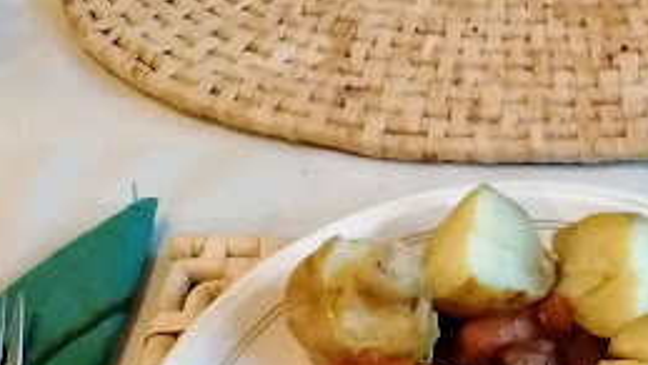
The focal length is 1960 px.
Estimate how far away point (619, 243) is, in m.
0.730
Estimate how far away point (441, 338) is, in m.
0.738
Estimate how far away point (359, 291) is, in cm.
70.1
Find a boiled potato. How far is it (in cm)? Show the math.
Pixel: (361, 301)
Edge pixels: (286, 296), (431, 308)
Apparent span = sqrt((431 - 286)**2 + (308 - 296)**2) = 145 px
Physical span ~ 5.2 cm
Distance from the camera = focal length * physical span / apparent span = 1960 * 5.2 / 145 = 70.3 cm
